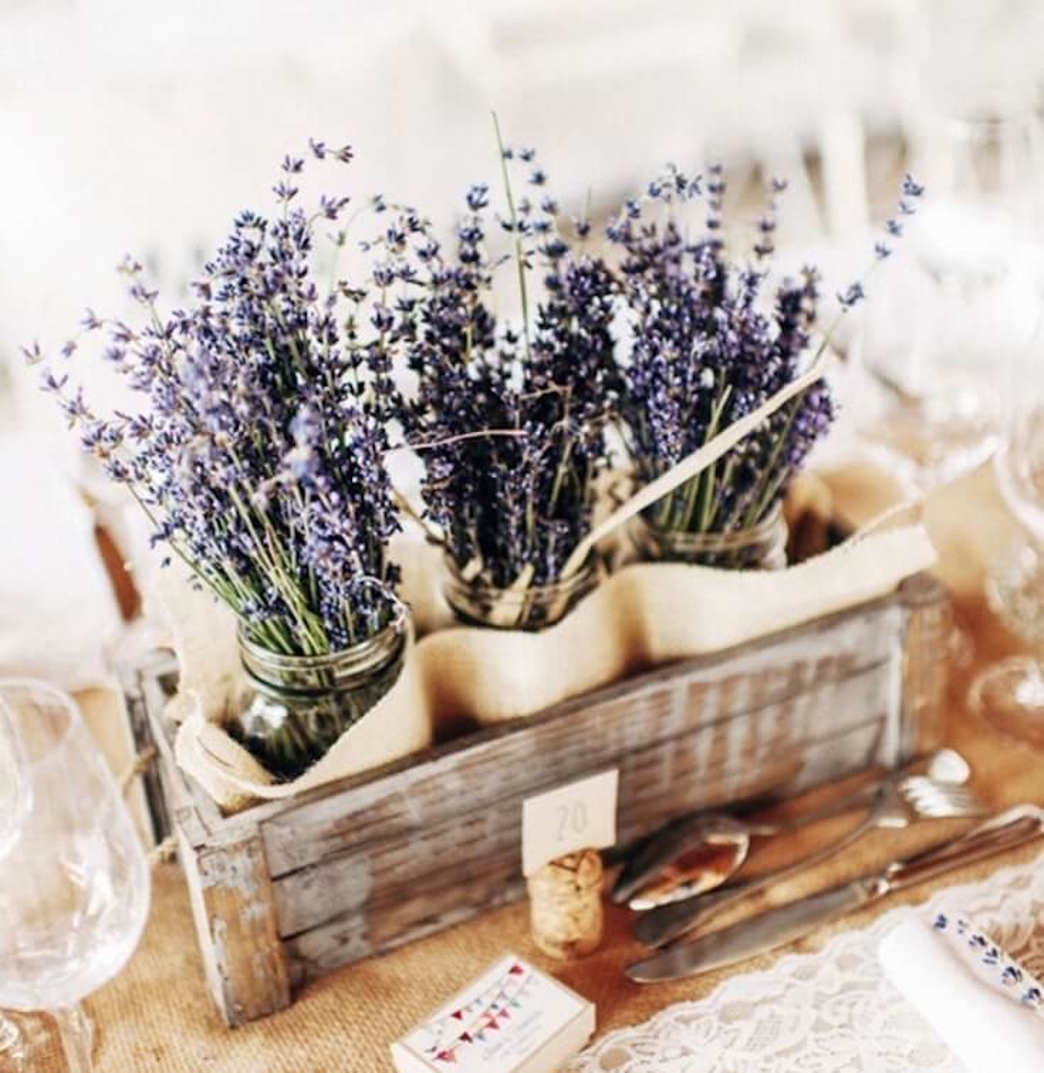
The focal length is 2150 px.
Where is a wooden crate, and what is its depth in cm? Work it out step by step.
Position in the image: (485, 780)
Opposite edges: (195, 900), (945, 650)
Size in the image = sqrt((945 - 195)**2 + (900 - 650)**2) = 791 px
Real size ~ 31.6 cm
Distance = focal length * real size / size in the image = 2150 * 31.6 / 791 = 85.9 cm
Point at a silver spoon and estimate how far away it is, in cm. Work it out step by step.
Position in the image: (729, 840)
Opposite edges: (612, 891), (962, 758)
Size in the image = sqrt((962 - 612)**2 + (891 - 758)**2) = 374 px
Real size ~ 15.6 cm
Distance = focal length * real size / size in the image = 2150 * 15.6 / 374 = 89.7 cm
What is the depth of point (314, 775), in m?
0.810
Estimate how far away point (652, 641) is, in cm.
88.2
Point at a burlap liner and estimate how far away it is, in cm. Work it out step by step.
Position in the image: (541, 657)
Opposite edges: (178, 742), (916, 526)
Size in the image = sqrt((916 - 178)**2 + (742 - 526)**2) = 769 px
Real size ~ 30.6 cm
Distance = focal length * real size / size in the image = 2150 * 30.6 / 769 = 85.6 cm
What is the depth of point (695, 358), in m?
0.834
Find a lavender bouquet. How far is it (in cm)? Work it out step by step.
Position in the image: (266, 445)
Opposite edges: (236, 219), (304, 765)
Size in the image = sqrt((304 - 236)**2 + (765 - 219)**2) = 550 px
Real size ~ 19.7 cm
Distance = focal length * real size / size in the image = 2150 * 19.7 / 550 = 77.0 cm
